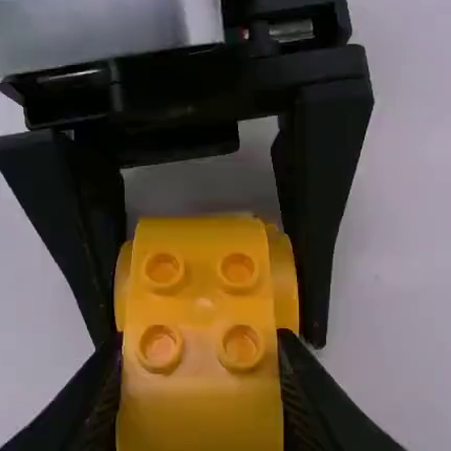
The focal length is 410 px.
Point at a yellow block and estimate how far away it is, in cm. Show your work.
Pixel: (206, 287)
Edge pixels: (124, 334), (275, 334)
Span in the image = 275 - 124 = 151 px
True span: about 3.1 cm
Distance = focal length * true span / span in the image = 410 * 3.1 / 151 = 8.4 cm
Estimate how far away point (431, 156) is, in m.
0.17
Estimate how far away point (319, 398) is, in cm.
6.3
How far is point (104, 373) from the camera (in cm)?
7.2
